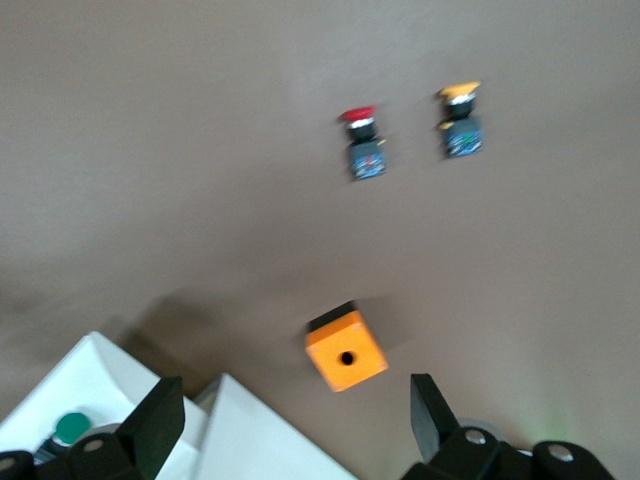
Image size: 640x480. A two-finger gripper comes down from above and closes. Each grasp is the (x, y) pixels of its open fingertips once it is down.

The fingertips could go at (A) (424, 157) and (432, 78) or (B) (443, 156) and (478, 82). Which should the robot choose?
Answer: B

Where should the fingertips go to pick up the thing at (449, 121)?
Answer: [[432, 124], [479, 116]]

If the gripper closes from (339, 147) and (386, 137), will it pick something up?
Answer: Yes

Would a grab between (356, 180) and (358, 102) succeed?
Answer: Yes

